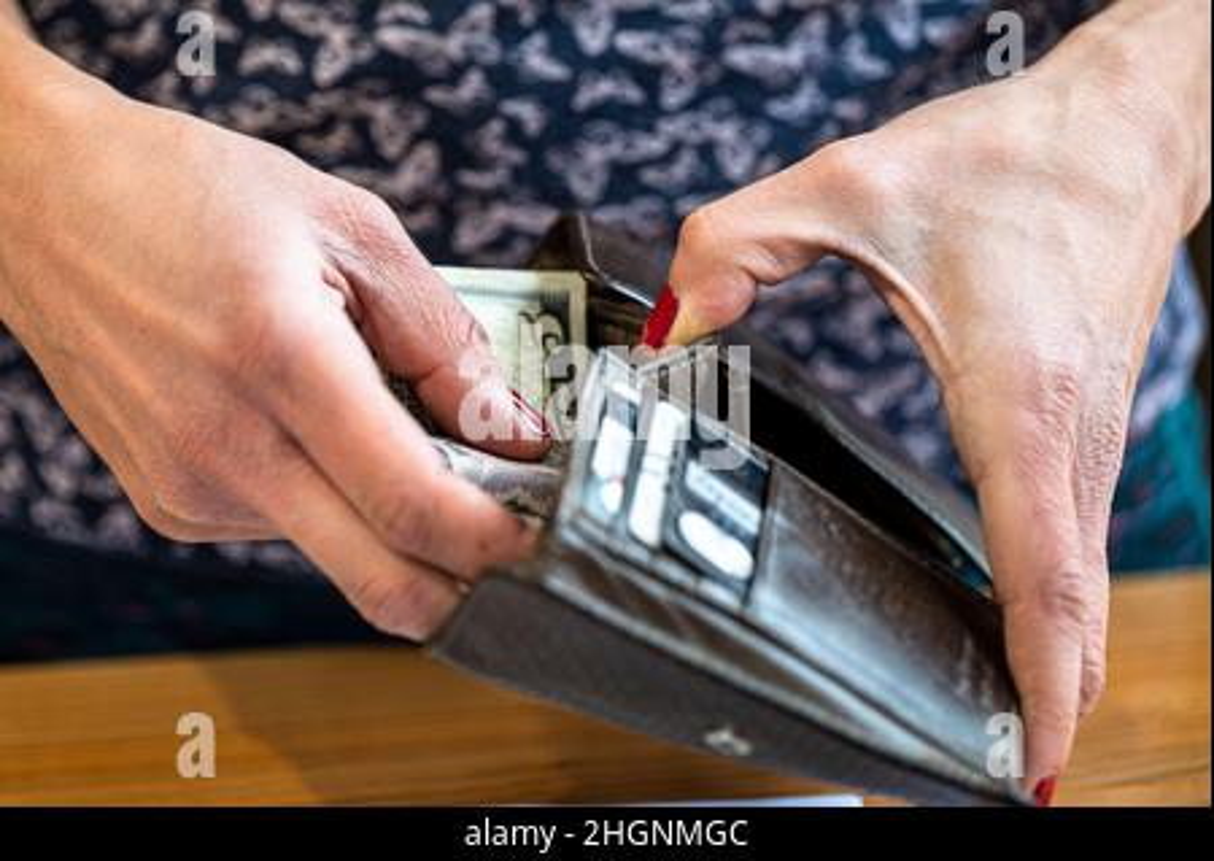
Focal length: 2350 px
> i need the depth for the dollar bill near (522, 330)
A. 0.61 m B. 1.19 m C. 0.31 m
A
> Taking depth into account, what's the distance between the black leather wallet near (748, 568) and the dollar bill near (522, 330)?
A. 0.13 m B. 0.18 m C. 0.37 m D. 0.26 m
A
> How far apart, point to point, are point (263, 476) and point (1107, 363)?
A. 0.12 m B. 0.21 m
B
> Which has more distance from the camera: the black leather wallet or point (314, 624)?
A. the black leather wallet B. point (314, 624)
B
> How far would I have to move to get from point (953, 311) to point (314, 624) in a straight line?
A. 0.13 m B. 0.18 m C. 0.26 m
C
